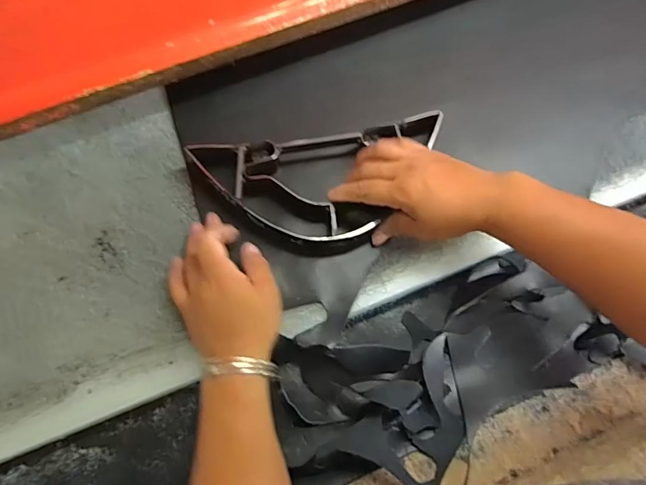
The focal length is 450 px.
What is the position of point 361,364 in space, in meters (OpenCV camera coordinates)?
(0.039, 0.121, 0.444)

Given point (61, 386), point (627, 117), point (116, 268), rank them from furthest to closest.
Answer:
1. point (627, 117)
2. point (116, 268)
3. point (61, 386)

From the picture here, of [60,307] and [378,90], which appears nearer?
[60,307]

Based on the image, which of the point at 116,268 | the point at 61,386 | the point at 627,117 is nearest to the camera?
the point at 61,386

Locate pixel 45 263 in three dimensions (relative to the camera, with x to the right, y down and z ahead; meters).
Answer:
(-0.276, 0.021, 0.447)

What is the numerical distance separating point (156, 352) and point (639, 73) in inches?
24.29

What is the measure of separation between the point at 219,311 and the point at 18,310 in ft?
0.69

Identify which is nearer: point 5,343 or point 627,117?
point 5,343

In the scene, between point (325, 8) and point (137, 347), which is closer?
point (137, 347)

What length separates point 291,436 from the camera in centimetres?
43.3

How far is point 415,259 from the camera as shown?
459 mm

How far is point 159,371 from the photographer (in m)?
0.42

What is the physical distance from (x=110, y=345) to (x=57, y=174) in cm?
19.7

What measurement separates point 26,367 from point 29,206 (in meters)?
0.17

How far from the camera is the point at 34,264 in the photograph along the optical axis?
44.6 centimetres

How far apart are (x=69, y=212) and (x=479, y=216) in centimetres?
40.8

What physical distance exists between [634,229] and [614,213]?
0.069 ft

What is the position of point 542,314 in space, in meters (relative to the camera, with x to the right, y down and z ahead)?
(0.231, 0.076, 0.470)

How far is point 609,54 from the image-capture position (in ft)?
1.72

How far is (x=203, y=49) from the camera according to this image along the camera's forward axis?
46.2 cm

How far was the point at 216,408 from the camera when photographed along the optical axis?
36.0 cm

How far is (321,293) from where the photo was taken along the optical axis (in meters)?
0.45

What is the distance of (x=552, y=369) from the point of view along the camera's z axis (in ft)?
1.47
